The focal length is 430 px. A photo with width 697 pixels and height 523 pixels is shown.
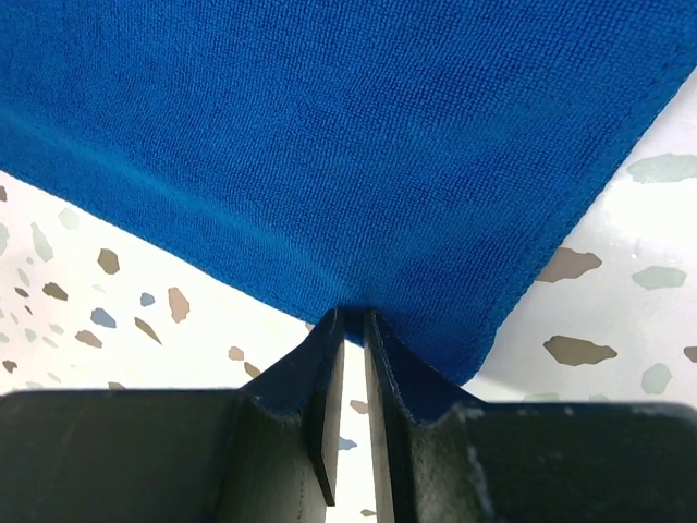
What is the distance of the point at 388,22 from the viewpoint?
10.4cm

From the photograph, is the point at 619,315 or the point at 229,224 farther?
the point at 229,224

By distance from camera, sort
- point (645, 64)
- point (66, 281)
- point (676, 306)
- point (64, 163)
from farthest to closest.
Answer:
1. point (66, 281)
2. point (64, 163)
3. point (676, 306)
4. point (645, 64)

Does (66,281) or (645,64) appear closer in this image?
(645,64)

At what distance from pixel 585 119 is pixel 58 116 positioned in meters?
0.170

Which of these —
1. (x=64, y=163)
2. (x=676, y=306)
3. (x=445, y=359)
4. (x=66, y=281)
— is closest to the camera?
(x=676, y=306)

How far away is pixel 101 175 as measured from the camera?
16.4 centimetres

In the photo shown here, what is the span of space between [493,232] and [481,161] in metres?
0.019

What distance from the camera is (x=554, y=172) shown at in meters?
0.105

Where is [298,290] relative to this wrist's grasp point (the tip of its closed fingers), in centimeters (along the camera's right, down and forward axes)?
(-1.9, -1.0, 0.3)

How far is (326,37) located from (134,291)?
14.8 cm

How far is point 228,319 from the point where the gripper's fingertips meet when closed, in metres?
0.064

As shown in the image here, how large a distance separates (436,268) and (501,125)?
43 millimetres

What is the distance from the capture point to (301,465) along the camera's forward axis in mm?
56

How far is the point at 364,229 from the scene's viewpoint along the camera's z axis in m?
0.129

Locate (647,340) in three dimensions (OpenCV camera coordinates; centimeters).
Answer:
(8.2, 2.0, 12.0)

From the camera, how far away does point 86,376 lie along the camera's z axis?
0.845 feet

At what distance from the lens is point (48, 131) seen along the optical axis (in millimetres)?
159

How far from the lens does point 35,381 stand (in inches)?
11.42

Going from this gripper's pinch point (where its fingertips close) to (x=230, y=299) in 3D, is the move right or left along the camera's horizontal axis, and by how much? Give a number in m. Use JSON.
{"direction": "left", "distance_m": 0.051}

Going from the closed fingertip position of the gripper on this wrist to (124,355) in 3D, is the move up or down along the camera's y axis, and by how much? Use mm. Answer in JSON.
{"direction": "down", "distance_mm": 29}

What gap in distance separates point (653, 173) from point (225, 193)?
0.120 meters

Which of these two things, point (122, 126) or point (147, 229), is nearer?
point (122, 126)

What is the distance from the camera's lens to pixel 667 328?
116 mm

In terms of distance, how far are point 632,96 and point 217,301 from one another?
0.512 feet

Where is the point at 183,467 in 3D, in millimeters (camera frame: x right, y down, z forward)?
(-12, 14, 30)

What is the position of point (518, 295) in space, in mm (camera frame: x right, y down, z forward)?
(46, 8, 122)
